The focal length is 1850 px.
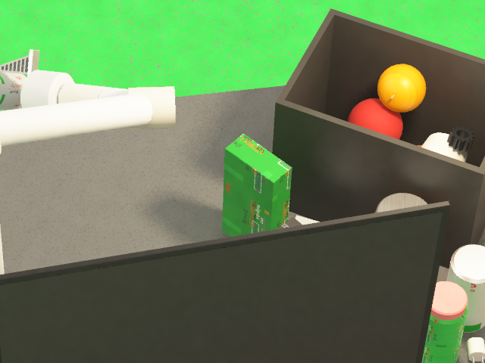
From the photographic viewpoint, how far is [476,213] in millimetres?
2513

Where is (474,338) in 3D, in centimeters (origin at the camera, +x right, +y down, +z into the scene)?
(31.6, 21.4, 251.6)

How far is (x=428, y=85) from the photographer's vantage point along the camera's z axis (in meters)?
2.651

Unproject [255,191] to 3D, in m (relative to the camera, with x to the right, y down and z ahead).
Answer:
(0.017, 0.014, 2.523)

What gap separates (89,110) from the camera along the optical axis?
2.285 m

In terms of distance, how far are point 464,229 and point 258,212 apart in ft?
0.929

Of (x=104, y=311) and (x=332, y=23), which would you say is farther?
(x=332, y=23)

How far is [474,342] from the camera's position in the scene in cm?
251.2

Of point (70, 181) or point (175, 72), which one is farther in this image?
point (175, 72)

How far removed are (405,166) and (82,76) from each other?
1.379 metres

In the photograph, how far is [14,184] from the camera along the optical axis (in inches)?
106.11

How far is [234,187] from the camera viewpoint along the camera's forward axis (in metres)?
2.555

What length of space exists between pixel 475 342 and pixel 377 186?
0.253 metres

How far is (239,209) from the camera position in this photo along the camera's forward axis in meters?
2.583

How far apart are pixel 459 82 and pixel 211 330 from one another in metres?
0.607

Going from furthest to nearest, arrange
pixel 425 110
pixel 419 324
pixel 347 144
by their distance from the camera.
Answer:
pixel 425 110 → pixel 347 144 → pixel 419 324

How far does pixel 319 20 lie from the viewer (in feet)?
12.714
